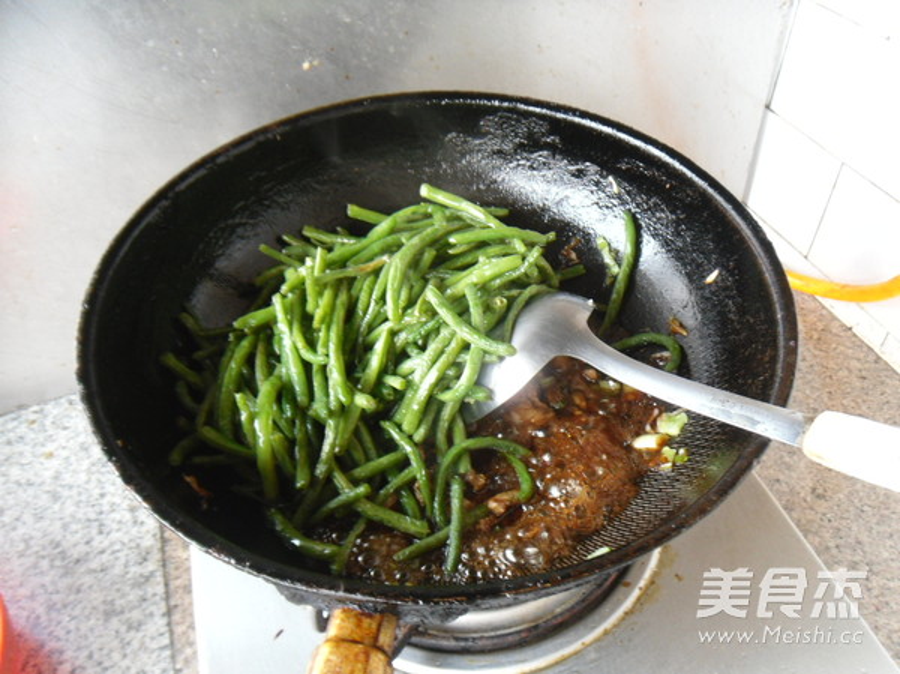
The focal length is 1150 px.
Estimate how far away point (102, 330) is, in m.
0.514
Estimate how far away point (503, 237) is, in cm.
58.9
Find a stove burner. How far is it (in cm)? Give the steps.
Pixel: (516, 620)
Opposite edges: (411, 644), (626, 574)
Span in the image = √((626 − 411)² + (644 − 574)²) = 226 px
Real span ≈ 10.5 cm
Depth = focal length × real span / span in the image = 1150 × 10.5 / 226 = 53.4 cm
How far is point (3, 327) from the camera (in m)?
0.654
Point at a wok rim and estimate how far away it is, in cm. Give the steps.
Pixel: (431, 595)
Opposite edges: (95, 433), (791, 318)
Span in the image = √((791 − 95)² + (433 − 318)²) = 705 px
Real span ≈ 28.1 cm
Depth = focal length × real span / span in the image = 1150 × 28.1 / 705 = 45.8 cm
